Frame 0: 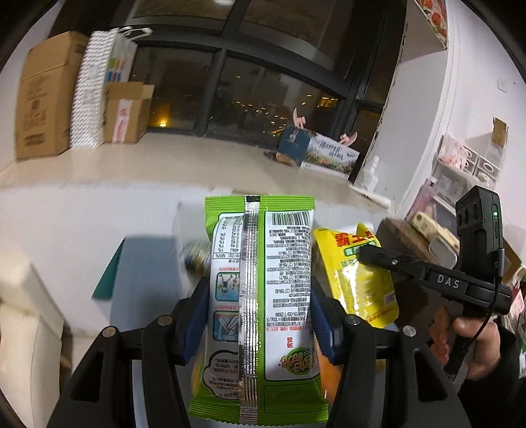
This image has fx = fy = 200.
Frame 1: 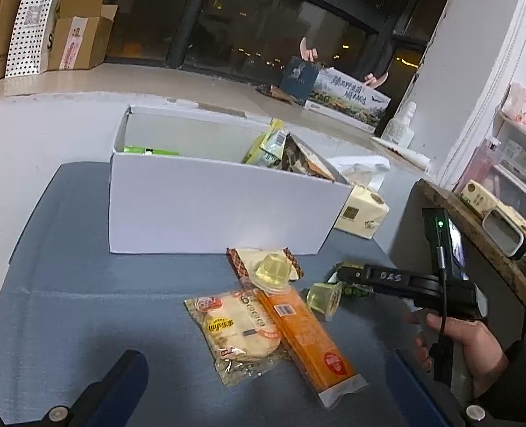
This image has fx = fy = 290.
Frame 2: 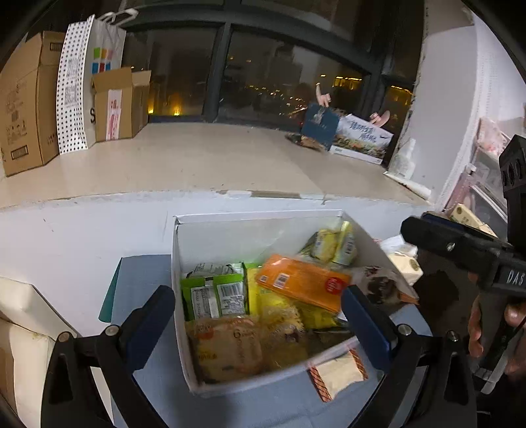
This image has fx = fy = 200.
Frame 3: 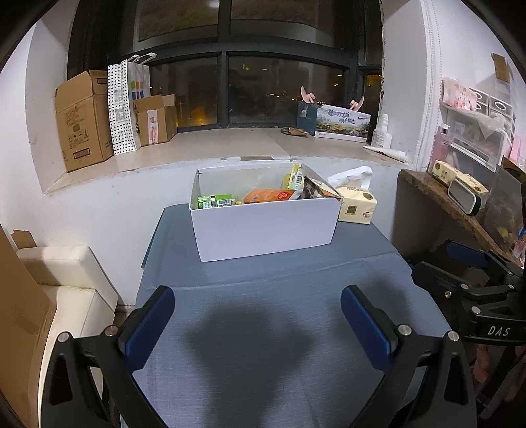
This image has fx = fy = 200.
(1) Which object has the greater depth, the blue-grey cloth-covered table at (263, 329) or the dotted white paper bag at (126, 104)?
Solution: dotted white paper bag
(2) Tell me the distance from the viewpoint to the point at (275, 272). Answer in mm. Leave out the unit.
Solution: 370
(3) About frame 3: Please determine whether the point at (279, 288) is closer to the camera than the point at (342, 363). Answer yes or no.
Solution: no
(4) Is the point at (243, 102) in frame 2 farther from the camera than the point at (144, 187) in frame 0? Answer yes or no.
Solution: yes
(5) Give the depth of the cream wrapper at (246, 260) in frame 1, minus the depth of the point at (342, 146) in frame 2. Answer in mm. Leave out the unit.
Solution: -301
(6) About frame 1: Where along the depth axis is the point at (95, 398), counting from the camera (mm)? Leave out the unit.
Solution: 63
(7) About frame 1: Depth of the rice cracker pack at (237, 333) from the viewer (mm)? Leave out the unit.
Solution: 236
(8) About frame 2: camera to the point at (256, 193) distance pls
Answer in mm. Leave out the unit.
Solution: 319
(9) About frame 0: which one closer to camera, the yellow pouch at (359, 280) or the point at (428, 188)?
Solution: yellow pouch at (359, 280)
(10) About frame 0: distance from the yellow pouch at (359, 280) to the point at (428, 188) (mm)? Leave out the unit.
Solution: 828
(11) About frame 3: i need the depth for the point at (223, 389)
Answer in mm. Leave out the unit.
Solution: 199
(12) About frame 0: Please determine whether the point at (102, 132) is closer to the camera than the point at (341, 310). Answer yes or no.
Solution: no
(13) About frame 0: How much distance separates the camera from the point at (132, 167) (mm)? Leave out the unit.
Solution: 389
